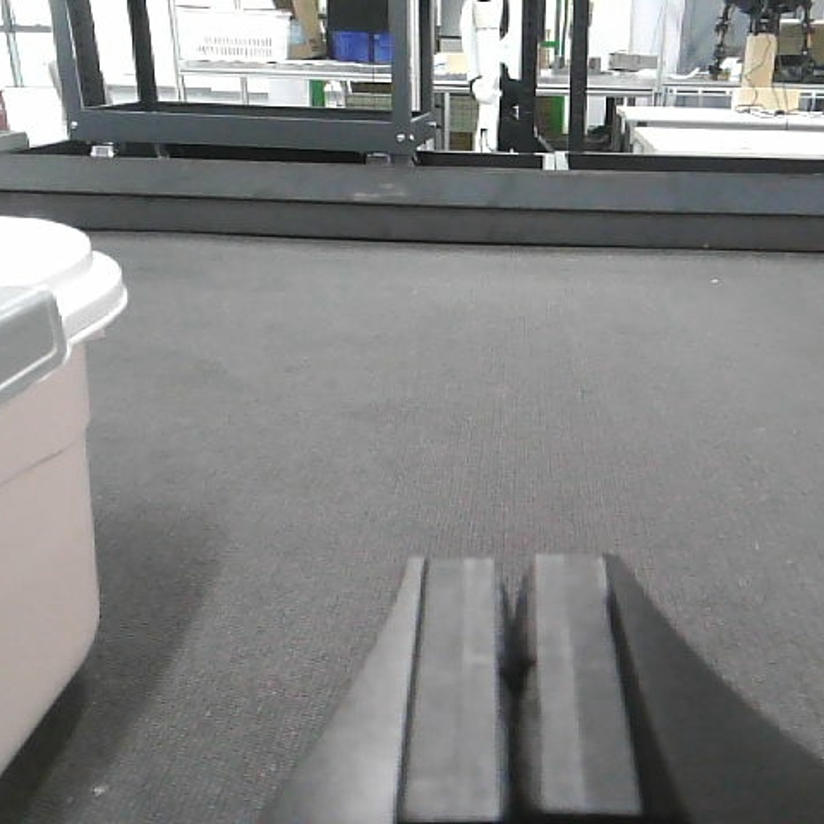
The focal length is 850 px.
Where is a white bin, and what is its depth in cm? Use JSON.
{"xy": [26, 565], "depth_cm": 25.7}
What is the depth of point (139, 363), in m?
0.619
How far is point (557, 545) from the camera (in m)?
0.405
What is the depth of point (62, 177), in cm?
97.3
